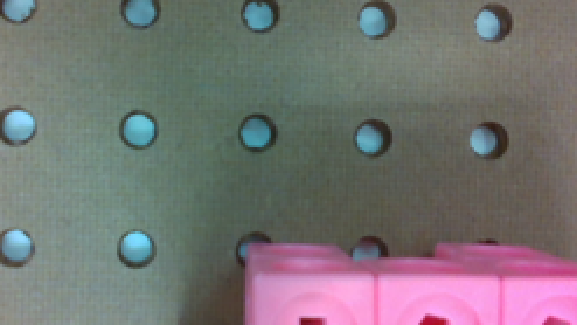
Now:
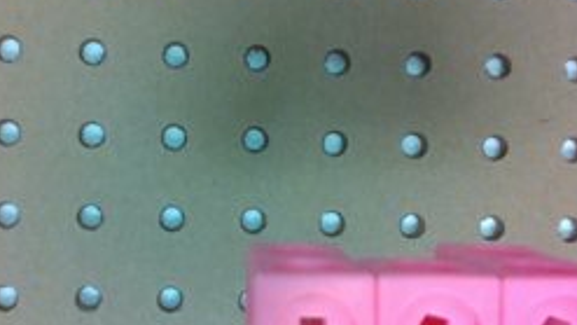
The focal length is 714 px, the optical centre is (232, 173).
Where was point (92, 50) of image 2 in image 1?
[16, 1]
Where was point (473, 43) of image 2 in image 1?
out of view
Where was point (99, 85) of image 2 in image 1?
[26, 52]
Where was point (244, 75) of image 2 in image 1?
[241, 39]
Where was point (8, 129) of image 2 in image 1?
out of view
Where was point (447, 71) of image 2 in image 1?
[535, 33]
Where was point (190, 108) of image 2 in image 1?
[162, 87]
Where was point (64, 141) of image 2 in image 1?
out of view
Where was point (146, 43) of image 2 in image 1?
out of view
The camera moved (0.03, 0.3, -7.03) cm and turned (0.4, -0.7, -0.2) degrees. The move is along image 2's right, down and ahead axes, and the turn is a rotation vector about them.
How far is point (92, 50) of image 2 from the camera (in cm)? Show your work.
Same point in image 1: (16, 1)
Lens distortion: small
Corrected for the turn = (16, 1) rotated by (-0.4, 0.7, 0.2) degrees = (26, 6)
Parallax in x = 26 − 92 = -66 px
Pixels from centre = 26 − 232 = -206 px
Depth = (focal length × move right − pixels from centre × move ahead) ÷ parallax = (714 × 0.03 − (-206) × (-7.03)) ÷ (-66) = (21.42 − 1448.18) ÷ (-66) = -1426.76 ÷ (-66) = 21.6 cm
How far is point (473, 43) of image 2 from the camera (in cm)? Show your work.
Same point in image 1: out of view, so can't triangulate
Depth ≈ 22.6 cm
